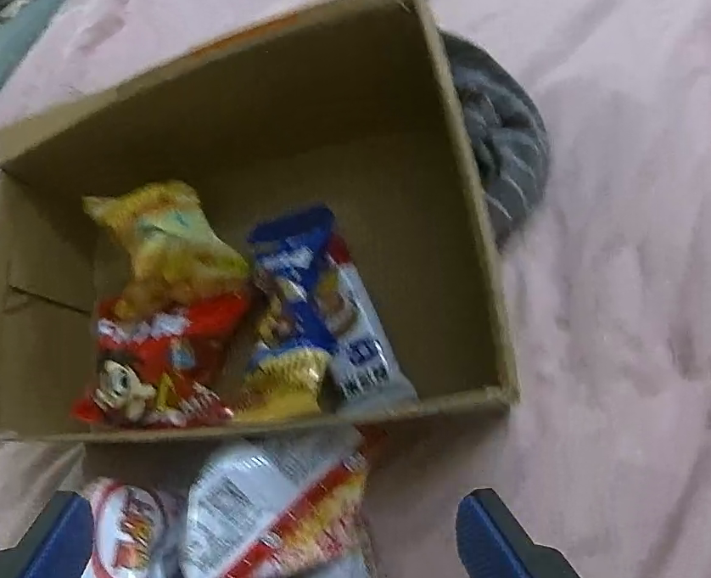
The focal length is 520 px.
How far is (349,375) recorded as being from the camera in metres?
0.262

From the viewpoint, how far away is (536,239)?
0.968ft

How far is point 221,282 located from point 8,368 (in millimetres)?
144

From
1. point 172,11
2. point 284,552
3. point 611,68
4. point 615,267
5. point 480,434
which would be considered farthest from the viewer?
point 172,11

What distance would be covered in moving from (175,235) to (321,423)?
14.0cm

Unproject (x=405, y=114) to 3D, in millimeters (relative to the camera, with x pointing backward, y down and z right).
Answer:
(-299, -104, 32)

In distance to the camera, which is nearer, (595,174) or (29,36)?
(595,174)

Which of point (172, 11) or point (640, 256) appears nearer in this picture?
point (640, 256)

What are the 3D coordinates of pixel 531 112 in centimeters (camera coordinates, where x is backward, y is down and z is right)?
(-32.4, -11.9, 12.0)

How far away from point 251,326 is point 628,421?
0.209 metres

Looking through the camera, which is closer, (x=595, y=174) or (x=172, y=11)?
(x=595, y=174)

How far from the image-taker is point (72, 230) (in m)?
0.341

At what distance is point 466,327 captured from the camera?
0.262 metres

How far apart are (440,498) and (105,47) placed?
0.687m

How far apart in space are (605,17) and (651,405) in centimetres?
35.5

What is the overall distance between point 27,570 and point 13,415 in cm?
24.1

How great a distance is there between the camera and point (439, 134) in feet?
0.992

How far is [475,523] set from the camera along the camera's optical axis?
0.333ft

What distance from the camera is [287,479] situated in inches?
7.30

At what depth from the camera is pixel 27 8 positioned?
2.159 ft

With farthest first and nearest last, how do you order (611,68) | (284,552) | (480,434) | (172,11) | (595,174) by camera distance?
(172,11) > (611,68) > (595,174) > (480,434) > (284,552)

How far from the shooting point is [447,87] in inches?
7.77

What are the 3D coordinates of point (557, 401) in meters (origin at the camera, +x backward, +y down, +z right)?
(-0.235, 0.051, 0.099)
